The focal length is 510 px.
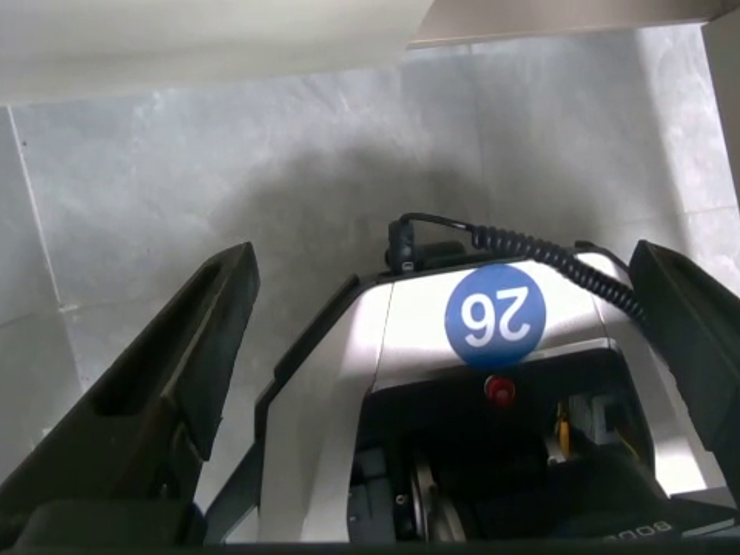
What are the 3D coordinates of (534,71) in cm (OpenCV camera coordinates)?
(22.0, -27.6, 66.1)

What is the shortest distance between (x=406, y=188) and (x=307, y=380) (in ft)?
1.027

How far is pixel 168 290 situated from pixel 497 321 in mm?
418

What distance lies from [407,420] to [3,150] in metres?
0.527

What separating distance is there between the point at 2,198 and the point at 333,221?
0.363m

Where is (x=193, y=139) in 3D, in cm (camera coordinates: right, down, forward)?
(-21.1, -16.6, 62.4)

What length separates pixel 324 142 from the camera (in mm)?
645

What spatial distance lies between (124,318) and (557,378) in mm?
525

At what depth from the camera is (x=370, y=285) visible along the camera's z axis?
0.452 metres

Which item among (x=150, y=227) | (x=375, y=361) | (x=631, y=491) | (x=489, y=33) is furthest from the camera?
(x=150, y=227)

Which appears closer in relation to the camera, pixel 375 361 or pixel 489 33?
pixel 375 361

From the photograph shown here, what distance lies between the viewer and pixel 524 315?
0.468 m

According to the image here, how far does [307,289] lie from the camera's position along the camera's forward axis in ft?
2.240

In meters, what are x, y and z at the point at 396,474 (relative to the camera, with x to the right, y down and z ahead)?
(0.027, 0.198, 0.504)

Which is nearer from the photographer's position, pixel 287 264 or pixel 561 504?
pixel 561 504

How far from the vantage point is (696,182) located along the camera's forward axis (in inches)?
28.50

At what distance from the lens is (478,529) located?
351mm

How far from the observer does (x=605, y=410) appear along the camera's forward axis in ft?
1.723

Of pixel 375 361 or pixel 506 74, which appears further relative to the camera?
pixel 506 74

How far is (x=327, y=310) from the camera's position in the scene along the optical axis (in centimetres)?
47.1

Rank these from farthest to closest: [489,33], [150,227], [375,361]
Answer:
1. [150,227]
2. [489,33]
3. [375,361]

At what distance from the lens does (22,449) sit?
1.793 ft

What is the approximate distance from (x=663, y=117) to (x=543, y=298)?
1.410 feet
